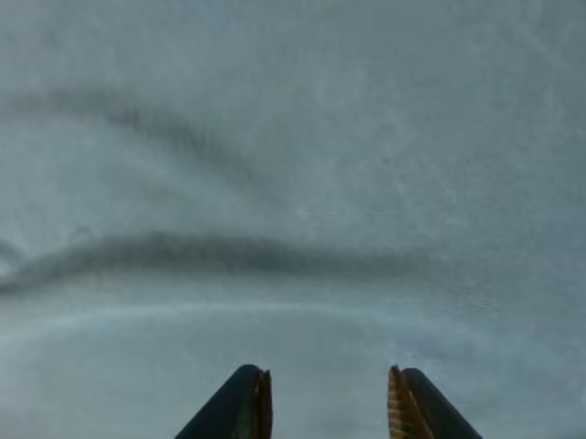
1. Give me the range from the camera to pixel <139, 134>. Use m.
0.229 meters
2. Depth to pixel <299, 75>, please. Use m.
0.193 meters
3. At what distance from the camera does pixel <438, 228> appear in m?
0.189 meters
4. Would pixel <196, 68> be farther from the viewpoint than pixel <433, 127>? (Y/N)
Y
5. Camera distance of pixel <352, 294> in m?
0.210 meters
